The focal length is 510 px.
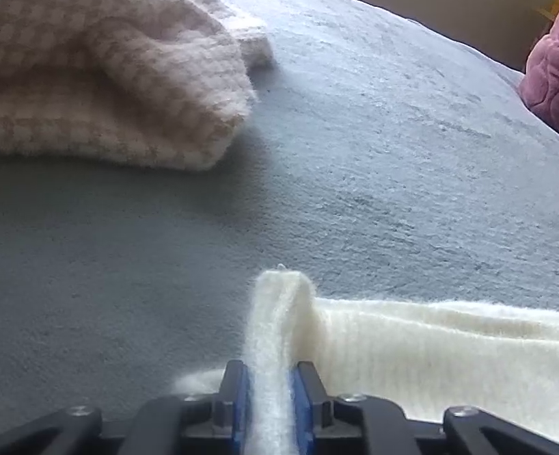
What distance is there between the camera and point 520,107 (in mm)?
720

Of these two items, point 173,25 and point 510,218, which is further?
point 510,218

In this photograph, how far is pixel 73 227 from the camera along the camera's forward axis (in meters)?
0.206

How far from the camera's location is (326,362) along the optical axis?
0.614 ft

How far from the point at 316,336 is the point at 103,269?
8.7 centimetres

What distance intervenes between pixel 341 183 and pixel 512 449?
0.238 metres

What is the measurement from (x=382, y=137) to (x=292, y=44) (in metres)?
0.174

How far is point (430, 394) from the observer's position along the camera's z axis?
193mm

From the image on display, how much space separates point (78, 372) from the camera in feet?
0.509

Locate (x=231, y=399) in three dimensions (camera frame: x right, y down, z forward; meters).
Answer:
(-0.011, 0.038, 0.109)

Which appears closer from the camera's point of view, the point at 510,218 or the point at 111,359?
the point at 111,359

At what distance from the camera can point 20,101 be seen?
0.758 feet

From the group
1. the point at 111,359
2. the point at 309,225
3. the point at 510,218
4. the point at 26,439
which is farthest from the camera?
the point at 510,218

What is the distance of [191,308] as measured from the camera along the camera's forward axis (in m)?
0.194

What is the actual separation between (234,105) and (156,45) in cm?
5.6

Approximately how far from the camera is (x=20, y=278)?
0.575 ft

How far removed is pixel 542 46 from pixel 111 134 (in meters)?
0.851

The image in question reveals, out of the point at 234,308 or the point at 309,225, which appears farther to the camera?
the point at 309,225

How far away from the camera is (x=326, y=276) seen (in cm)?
23.8

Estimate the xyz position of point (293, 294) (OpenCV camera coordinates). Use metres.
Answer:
(0.005, 0.026, 0.196)

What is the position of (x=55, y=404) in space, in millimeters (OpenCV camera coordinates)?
(-70, 55, 143)

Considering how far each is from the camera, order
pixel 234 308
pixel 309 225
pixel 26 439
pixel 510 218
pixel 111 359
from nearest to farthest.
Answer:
pixel 26 439
pixel 111 359
pixel 234 308
pixel 309 225
pixel 510 218

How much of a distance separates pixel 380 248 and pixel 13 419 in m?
0.200
